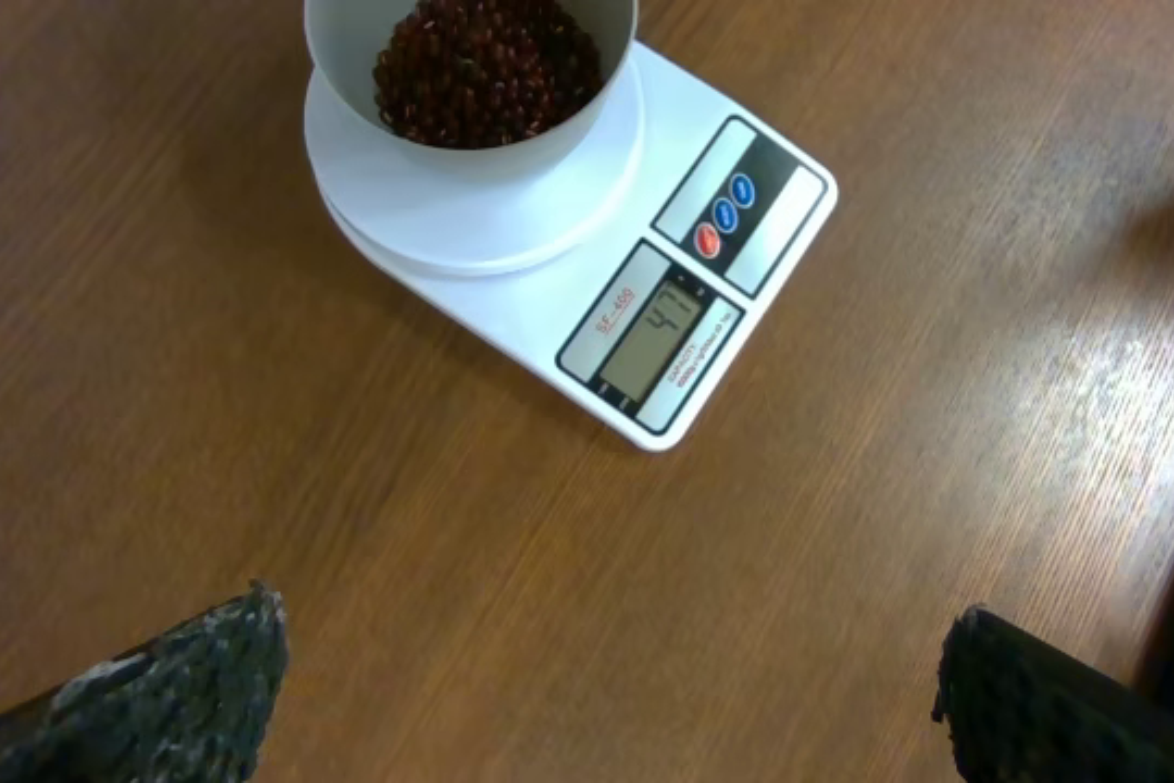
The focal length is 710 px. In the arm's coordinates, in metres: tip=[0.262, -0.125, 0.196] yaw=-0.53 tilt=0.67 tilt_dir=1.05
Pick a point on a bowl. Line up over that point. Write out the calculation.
Bowl: at (342, 61)
Where the gripper would land: (622, 579)
Error right in the picture: about -0.108 m
Error up in the picture: about 0.188 m
Picture right, in the arm's axes = (cos(yaw), sin(yaw)) = (cos(-0.53), sin(-0.53)) = (0.863, -0.506)
Picture up, in the arm's axes = (-sin(yaw), cos(yaw)) = (0.506, 0.863)
Move = error right * picture right + error up * picture up = -0.108 * (0.863, -0.506) + 0.188 * (0.506, 0.863) = (0.002, 0.217) m
Target = tip + move = (0.262, -0.125) + (0.002, 0.217) = (0.264, 0.092) m
Length of the move = sqrt(0.002^2 + 0.217^2) = 0.217 m
Lined up already (within 0.02 m)? 0.217 >= 0.02, so no
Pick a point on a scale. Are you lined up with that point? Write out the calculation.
Scale: at (607, 259)
Where the gripper would land: (622, 579)
Error right in the picture: about -0.008 m
Error up in the picture: about 0.132 m
Picture right, in the arm's axes = (cos(yaw), sin(yaw)) = (cos(-0.53), sin(-0.53)) = (0.863, -0.506)
Picture up, in the arm's axes = (-sin(yaw), cos(yaw)) = (0.506, 0.863)
Move = error right * picture right + error up * picture up = -0.008 * (0.863, -0.506) + 0.132 * (0.506, 0.863) = (0.060, 0.118) m
Target = tip + move = (0.262, -0.125) + (0.060, 0.118) = (0.322, -0.007) m
Length of the move = sqrt(0.060^2 + 0.118^2) = 0.132 m
Lined up (within 0.02 m)? 0.132 >= 0.02, so no
